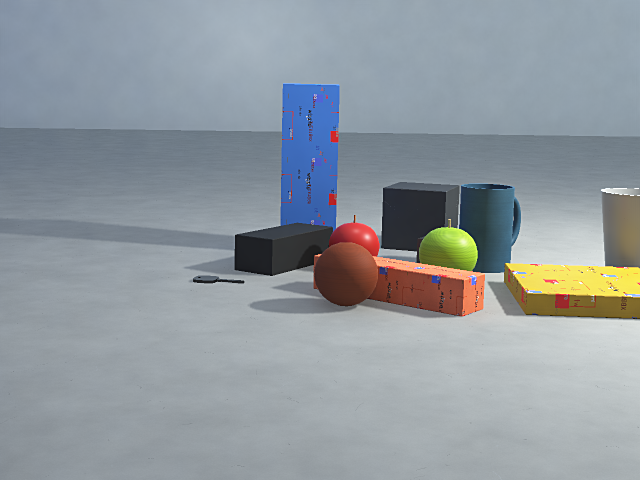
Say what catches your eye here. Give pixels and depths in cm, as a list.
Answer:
- box (427, 287): 97.5 cm

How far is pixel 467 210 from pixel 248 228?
0.432m

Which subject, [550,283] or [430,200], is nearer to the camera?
[550,283]

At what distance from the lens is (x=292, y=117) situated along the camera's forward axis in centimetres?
125.2

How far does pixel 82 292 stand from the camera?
102.2 centimetres

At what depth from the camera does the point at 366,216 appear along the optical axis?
65.56 inches

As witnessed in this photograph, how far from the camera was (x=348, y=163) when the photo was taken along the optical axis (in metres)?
2.774

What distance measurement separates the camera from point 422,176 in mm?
2428

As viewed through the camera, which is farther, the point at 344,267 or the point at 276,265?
the point at 276,265

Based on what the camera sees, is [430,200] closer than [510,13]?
Yes

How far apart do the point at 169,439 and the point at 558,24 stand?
14.472 feet

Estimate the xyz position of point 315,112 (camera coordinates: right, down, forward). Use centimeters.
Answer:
(-0.6, -16.9, 125.1)

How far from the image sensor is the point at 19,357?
0.780 meters

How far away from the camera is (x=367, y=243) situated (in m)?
1.156

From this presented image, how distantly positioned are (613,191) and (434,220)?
0.245 metres

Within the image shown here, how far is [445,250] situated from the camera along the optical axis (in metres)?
1.093

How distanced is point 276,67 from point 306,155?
3.259 metres

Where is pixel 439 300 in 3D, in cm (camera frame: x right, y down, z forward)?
(12.2, 6.2, 96.7)
